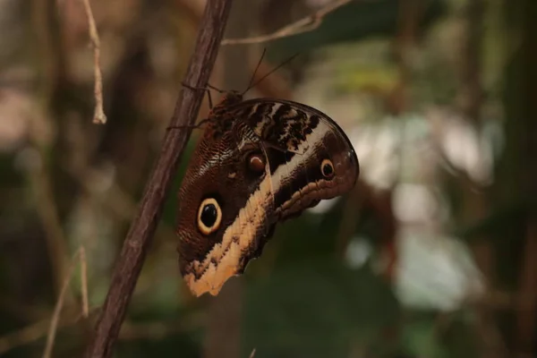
* **depth to the owl butterfly at (255,183) (inches):** 19.4
* **measured depth of point (308,124) (inches):** 19.1
* **line length the owl butterfly at (255,183) to the thin stick at (84,282) (inches):** 3.7
